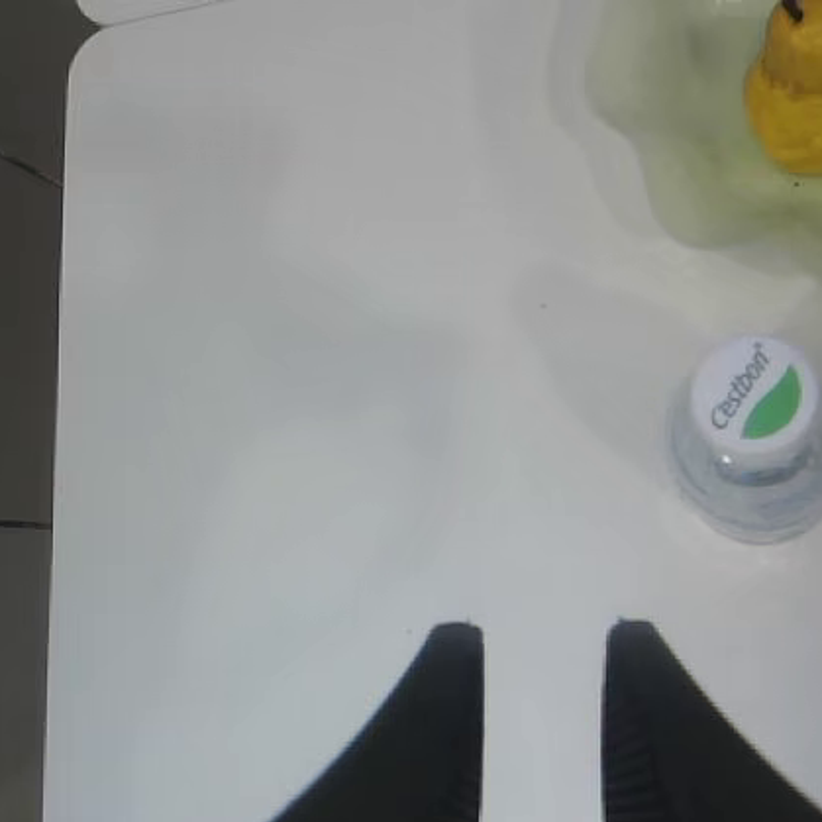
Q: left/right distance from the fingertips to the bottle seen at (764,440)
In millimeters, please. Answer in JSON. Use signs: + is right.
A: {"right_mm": 57}
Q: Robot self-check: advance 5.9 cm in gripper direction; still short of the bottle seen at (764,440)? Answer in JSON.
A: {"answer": true}
